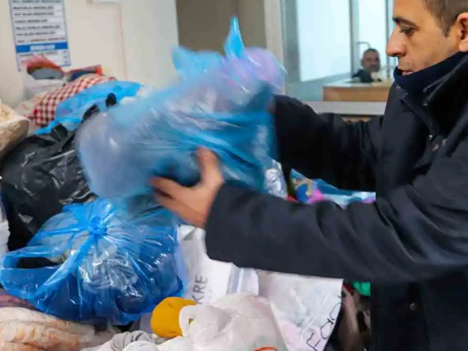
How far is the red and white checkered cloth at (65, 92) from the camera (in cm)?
223.2
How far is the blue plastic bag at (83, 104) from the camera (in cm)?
201.0
